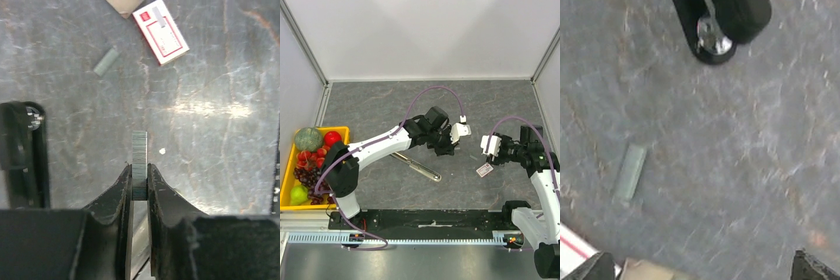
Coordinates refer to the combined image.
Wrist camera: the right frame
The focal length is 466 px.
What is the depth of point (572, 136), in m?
0.29
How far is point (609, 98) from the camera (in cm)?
29.6
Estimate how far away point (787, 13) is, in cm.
35.7
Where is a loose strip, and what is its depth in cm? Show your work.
Pixel: (630, 172)
Opposite edges: (621, 200), (639, 143)
Apparent size = √((639 − 621)² + (200 − 143)²) = 60 px
True size ≈ 3.9 cm
Distance from the camera = focal length × true size ÷ apparent size = 466 × 3.9 ÷ 60 = 30.3 cm
